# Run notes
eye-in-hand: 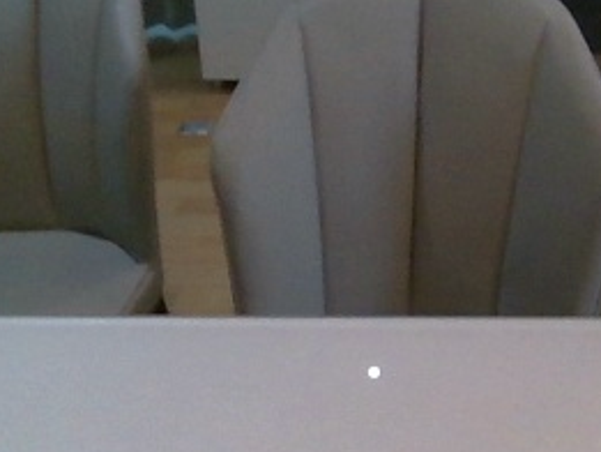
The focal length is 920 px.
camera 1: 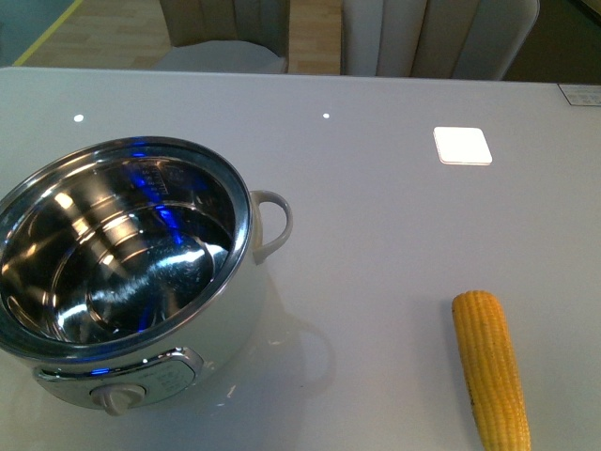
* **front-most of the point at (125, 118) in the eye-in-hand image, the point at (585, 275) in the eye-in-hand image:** the point at (585, 275) in the eye-in-hand image
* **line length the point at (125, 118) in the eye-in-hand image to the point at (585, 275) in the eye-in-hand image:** 27.8 inches
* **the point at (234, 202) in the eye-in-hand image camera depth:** 38.9 inches
